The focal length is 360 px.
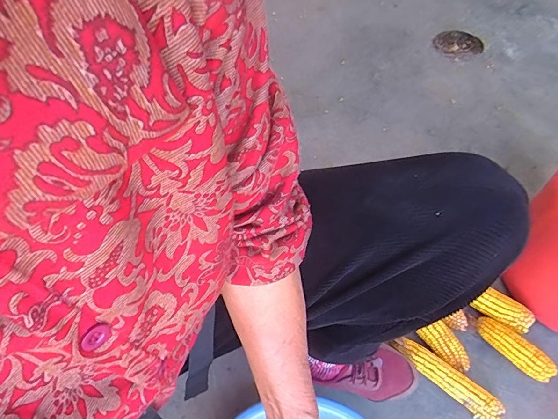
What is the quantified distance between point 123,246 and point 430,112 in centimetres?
103.9

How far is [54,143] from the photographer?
10.5cm

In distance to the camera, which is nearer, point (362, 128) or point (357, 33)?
point (362, 128)

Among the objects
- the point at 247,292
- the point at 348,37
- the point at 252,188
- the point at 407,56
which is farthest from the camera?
the point at 348,37

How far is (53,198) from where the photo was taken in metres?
0.111

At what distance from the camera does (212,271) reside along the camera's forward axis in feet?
0.767

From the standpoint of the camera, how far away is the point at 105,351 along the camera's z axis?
189 millimetres

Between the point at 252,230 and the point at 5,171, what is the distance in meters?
0.184

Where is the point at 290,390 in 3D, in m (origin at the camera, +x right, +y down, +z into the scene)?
(0.010, 0.171, 0.341)

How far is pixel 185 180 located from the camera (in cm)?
18.1

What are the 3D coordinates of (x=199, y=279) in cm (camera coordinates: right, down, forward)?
(-5.1, 4.4, 22.7)

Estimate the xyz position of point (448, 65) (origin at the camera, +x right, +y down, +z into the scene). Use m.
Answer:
(0.516, -0.438, 1.139)

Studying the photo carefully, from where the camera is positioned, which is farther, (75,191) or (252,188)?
(252,188)

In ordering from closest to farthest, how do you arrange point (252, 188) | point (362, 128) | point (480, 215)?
1. point (252, 188)
2. point (480, 215)
3. point (362, 128)

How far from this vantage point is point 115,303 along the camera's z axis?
6.88 inches

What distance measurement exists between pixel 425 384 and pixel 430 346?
6.5 cm

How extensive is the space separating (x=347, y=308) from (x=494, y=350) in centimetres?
50.5

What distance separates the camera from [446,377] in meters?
0.630

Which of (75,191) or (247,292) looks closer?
(75,191)

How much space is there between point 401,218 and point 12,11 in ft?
0.909

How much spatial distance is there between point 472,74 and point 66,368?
4.147 ft

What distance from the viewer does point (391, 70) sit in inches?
45.55

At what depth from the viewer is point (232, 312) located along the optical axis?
0.344m
